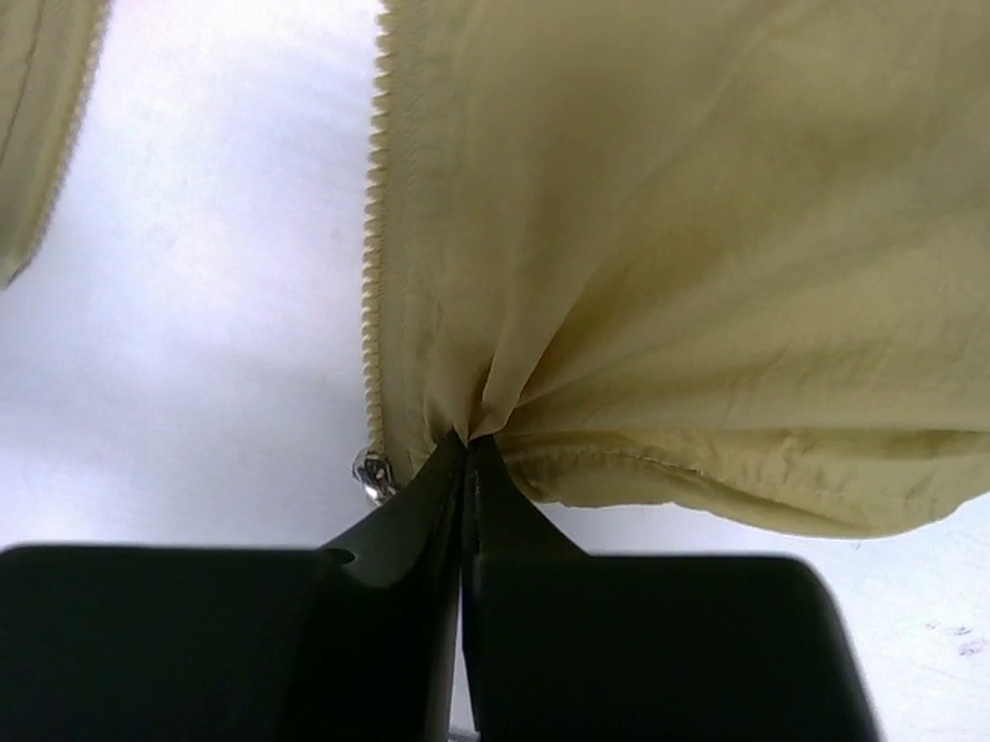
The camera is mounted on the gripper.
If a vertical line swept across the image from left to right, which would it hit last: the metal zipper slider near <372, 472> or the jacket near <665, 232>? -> The jacket.
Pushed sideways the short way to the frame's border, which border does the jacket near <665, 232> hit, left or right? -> Right.
